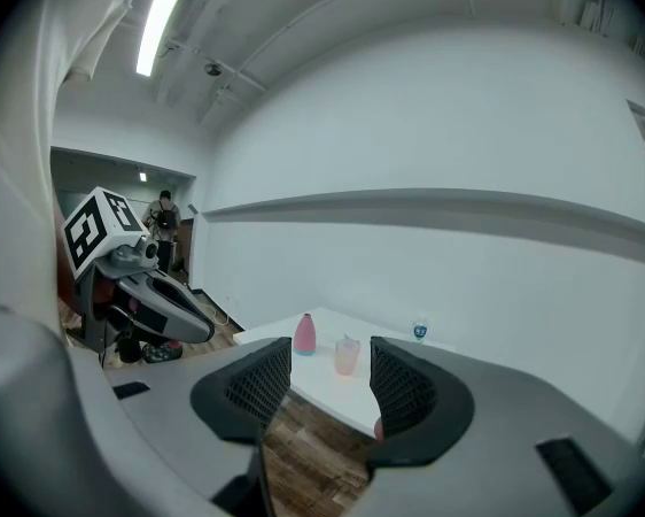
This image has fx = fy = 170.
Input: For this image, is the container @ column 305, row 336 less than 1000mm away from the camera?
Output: yes
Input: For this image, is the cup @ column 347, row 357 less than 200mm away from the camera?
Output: no
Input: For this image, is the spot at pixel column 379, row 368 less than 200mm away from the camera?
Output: yes
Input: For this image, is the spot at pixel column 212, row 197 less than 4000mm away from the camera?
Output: yes
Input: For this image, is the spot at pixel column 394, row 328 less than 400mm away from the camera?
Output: no
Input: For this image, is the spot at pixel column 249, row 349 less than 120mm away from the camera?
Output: yes
